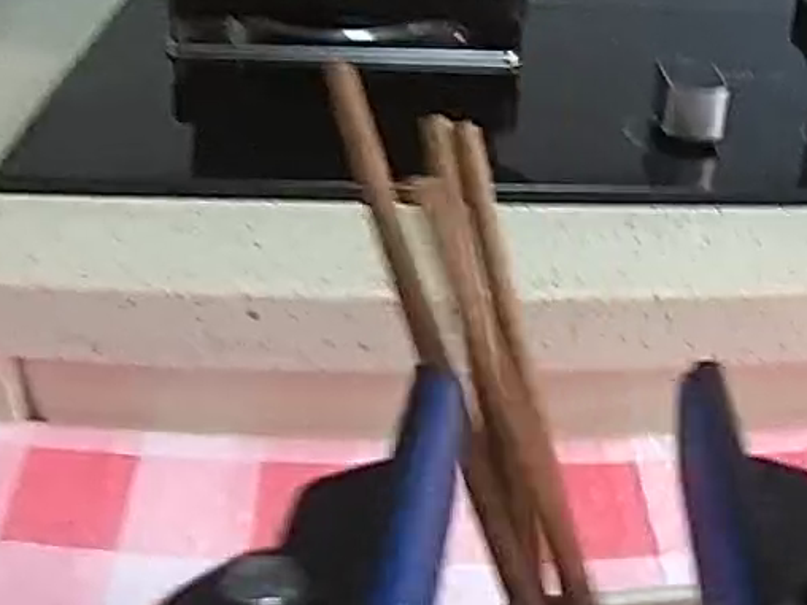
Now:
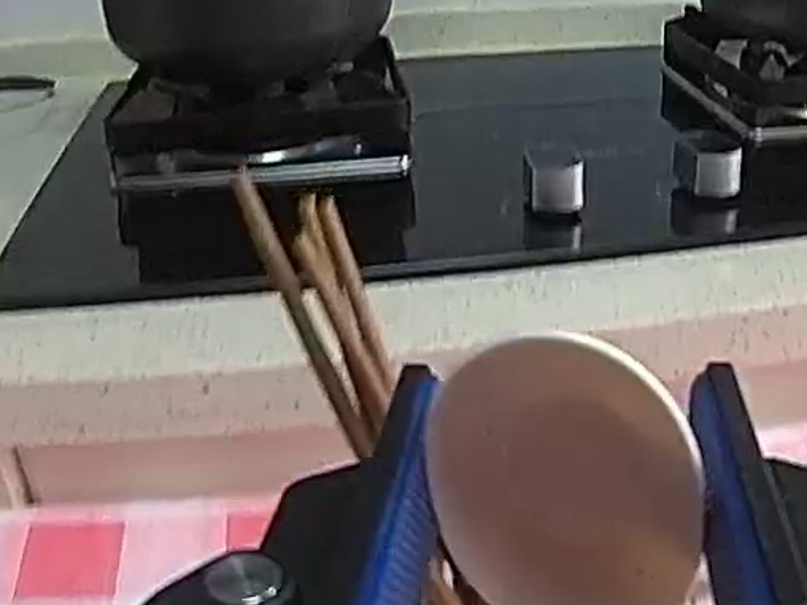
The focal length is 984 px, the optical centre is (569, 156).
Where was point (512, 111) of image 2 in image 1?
[632, 15]
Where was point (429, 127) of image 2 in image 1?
[540, 22]
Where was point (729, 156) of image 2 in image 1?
out of view
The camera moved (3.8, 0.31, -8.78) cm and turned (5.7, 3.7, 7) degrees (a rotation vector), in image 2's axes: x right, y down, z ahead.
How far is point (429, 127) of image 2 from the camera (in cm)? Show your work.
Same point in image 1: (540, 22)
Lens distortion: small
With the camera's turn undone = (540, 22) rotated by (-5.7, -3.7, -7) degrees = (467, 128)
Disparity in x = 467 − 429 = 38 px
Pixels from centre = 467 − 569 = -102 px
Depth = (focal length × move right − pixels from centre × move ahead) ÷ disparity = (984 × 3.8 − (-102) × (-8.78)) ÷ 38 = (3739.2 − 895.56) ÷ 38 = 2843.64 ÷ 38 = 74.8 cm
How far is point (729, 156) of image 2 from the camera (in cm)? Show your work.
Same point in image 1: out of view, so can't triangulate
Depth ≈ 60.6 cm
